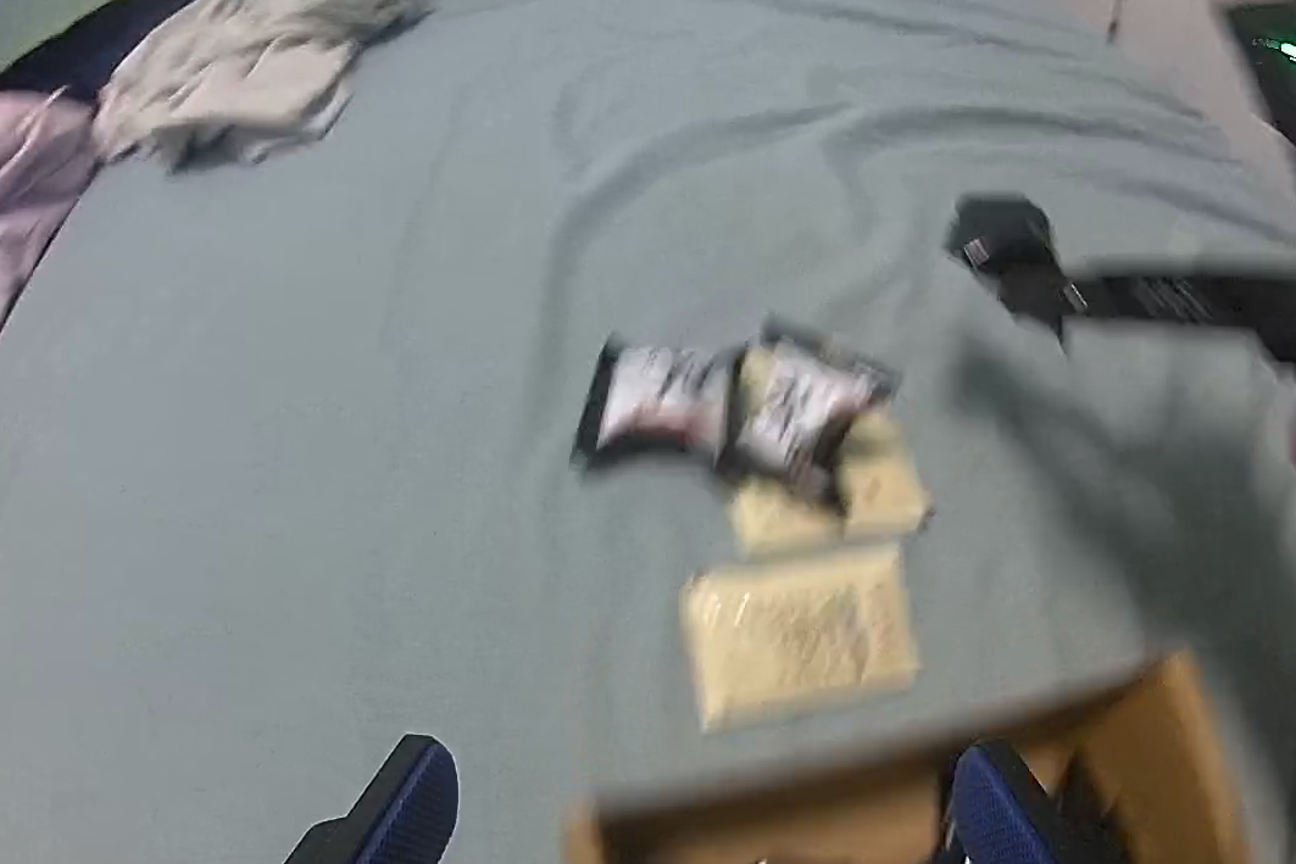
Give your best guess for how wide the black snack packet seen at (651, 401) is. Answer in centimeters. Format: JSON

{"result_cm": 5.8}

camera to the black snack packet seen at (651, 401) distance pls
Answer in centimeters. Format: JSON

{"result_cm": 29.0}

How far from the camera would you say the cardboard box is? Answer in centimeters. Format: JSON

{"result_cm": 22.5}

